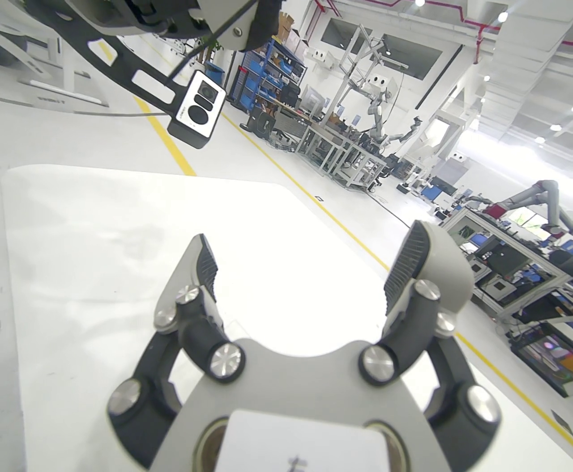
Between pixel x=280, y=71 and the white table at x=89, y=249, what's closest to the camera? white table at x=89, y=249
Give me the range from the camera to pixel x=230, y=320. [feet] 0.9
From this vantage point, how far off is pixel x=444, y=87 in feet? 16.9
Find the depth of pixel x=493, y=103. [feet] 15.8
From the camera, how far is pixel x=461, y=99 in feet? 17.5
